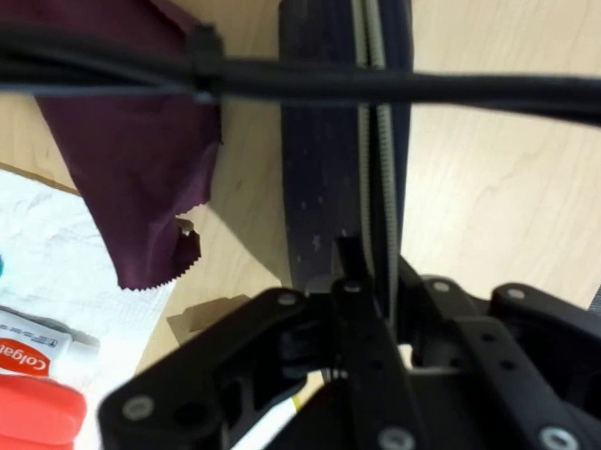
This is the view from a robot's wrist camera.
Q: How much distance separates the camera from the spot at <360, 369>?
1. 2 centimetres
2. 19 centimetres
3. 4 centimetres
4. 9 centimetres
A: 4
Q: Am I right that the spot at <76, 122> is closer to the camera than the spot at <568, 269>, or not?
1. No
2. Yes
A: 2
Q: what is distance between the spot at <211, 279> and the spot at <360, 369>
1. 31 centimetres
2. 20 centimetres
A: 2
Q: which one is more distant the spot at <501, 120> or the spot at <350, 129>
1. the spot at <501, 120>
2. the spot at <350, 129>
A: 1
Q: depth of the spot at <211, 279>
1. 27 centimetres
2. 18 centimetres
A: 1
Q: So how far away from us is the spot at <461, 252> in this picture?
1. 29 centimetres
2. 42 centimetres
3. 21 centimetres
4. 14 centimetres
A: 1
